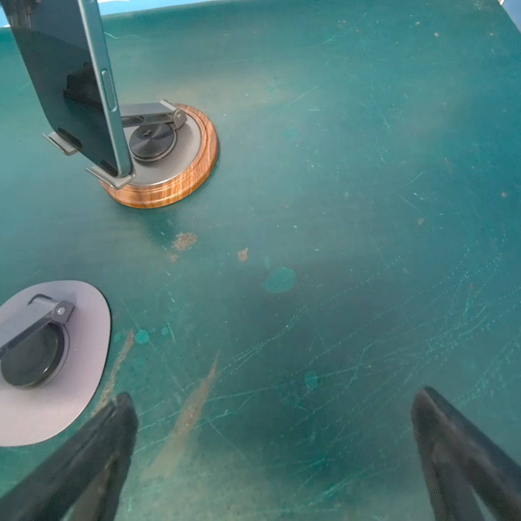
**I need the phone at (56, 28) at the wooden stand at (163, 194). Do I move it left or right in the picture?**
right

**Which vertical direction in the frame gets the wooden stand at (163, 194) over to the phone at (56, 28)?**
up

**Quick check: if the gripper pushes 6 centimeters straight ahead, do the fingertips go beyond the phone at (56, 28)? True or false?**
False.

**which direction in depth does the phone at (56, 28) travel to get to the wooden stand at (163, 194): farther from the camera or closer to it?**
farther

